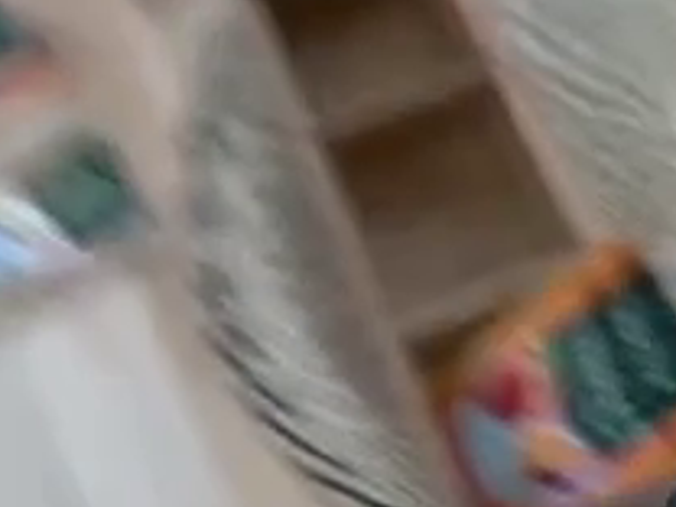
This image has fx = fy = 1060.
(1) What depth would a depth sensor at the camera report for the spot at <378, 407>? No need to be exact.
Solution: 36 cm
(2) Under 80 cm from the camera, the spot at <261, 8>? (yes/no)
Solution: yes
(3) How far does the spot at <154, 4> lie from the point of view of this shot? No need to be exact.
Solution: 46 cm
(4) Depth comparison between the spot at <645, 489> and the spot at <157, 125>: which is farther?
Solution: the spot at <157, 125>
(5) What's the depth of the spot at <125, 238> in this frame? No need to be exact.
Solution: 41 cm
